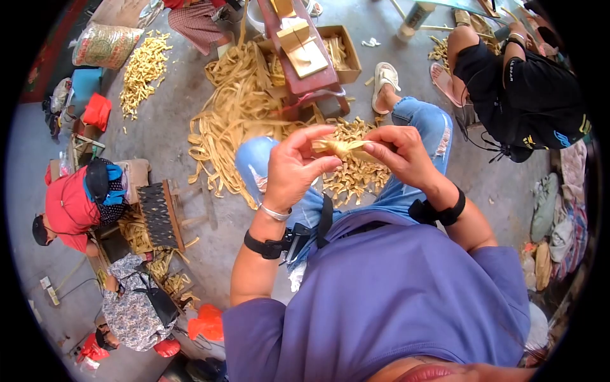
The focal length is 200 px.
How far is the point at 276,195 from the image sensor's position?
25.7 cm

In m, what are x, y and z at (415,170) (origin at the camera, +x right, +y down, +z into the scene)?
(0.150, -0.023, 0.228)

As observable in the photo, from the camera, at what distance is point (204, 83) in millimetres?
886

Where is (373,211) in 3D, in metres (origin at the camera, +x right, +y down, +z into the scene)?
(0.160, 0.054, 0.417)

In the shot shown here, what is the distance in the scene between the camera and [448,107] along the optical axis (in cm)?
74.9

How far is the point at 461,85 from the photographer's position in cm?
52.4

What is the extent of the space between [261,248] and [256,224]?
0.044 m

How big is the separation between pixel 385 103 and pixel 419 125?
361mm

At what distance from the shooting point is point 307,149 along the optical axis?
286 millimetres

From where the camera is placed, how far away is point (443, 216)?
0.256m

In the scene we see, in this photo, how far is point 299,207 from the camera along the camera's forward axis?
1.418 feet

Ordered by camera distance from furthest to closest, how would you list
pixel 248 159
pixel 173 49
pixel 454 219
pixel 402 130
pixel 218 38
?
pixel 173 49
pixel 218 38
pixel 248 159
pixel 454 219
pixel 402 130

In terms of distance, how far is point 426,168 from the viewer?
8.89 inches

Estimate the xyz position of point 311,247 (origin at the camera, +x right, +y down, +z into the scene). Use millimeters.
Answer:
(20, 136, 431)

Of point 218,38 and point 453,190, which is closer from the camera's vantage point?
point 453,190

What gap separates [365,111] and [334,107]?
143 mm

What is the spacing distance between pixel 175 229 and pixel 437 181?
893 mm

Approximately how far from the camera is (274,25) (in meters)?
0.390

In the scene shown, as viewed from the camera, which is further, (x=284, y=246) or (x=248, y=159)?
(x=248, y=159)

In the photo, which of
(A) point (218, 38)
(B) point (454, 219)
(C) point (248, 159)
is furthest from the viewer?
(A) point (218, 38)

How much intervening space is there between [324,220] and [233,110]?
677 mm

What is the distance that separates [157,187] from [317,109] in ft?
2.652

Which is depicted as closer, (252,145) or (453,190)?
(453,190)
